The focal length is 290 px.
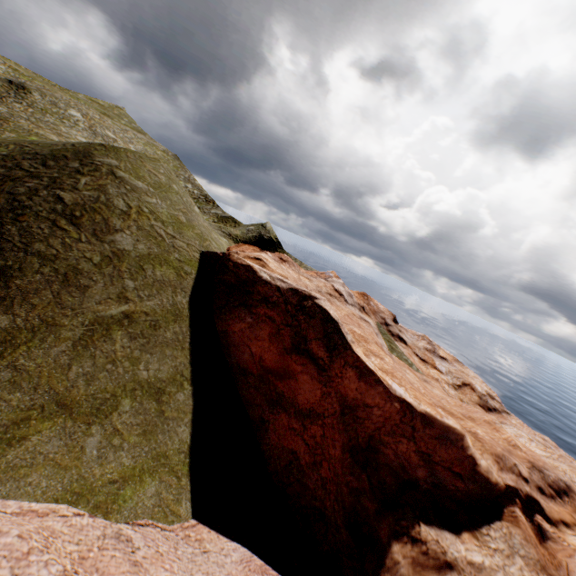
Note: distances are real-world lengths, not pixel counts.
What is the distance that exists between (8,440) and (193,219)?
1729 cm

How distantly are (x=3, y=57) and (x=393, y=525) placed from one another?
7929 centimetres

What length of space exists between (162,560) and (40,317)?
10.8 m

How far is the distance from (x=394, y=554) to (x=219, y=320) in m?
15.4

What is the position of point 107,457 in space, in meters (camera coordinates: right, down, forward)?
(-7.25, 6.82, 11.67)

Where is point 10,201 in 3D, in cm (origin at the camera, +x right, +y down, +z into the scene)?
(-1441, -450, 1505)

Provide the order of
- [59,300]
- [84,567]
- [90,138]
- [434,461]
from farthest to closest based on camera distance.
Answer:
1. [90,138]
2. [434,461]
3. [59,300]
4. [84,567]

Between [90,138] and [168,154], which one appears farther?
[168,154]

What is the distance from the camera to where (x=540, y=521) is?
60.7 feet

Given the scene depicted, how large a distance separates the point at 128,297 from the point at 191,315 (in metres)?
3.78

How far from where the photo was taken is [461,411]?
993 inches

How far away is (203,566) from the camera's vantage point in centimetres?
1086

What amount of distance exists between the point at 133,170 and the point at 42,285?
1138 cm

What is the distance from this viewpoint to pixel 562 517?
64.7 feet

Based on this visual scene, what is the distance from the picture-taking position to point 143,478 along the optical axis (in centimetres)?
1207

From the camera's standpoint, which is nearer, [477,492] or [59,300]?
[59,300]

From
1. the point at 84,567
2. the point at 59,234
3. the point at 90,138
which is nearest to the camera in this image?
the point at 84,567

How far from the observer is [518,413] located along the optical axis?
6991cm

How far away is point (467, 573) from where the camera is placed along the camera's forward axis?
47.3ft

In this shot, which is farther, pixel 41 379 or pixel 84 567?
pixel 41 379

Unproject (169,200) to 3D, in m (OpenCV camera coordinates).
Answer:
(-8.88, -6.56, 21.74)

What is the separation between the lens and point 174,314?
17322 mm

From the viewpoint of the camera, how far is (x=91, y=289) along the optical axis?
1471 cm
